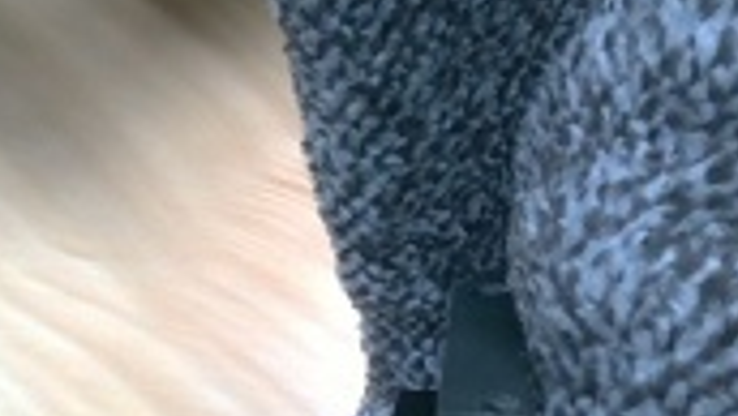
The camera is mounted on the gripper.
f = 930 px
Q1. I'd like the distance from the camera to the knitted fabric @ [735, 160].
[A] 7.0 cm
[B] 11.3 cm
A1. A

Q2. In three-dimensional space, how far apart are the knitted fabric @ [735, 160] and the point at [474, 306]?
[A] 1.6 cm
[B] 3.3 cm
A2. B

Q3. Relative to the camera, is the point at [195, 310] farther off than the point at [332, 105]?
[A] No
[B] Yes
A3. B

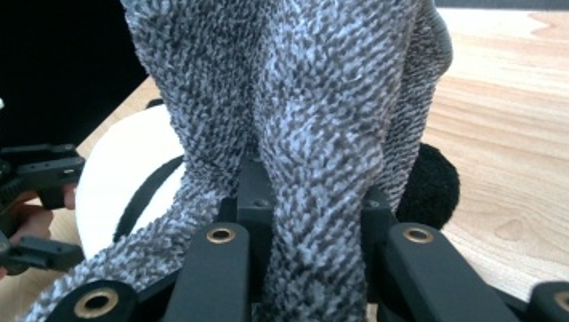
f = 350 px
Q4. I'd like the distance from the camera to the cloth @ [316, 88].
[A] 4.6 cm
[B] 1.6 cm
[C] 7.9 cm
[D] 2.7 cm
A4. C

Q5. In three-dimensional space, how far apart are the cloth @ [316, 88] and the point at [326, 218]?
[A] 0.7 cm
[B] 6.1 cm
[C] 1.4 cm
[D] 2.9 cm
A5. D

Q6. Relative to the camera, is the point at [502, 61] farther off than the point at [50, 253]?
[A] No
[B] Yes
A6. B

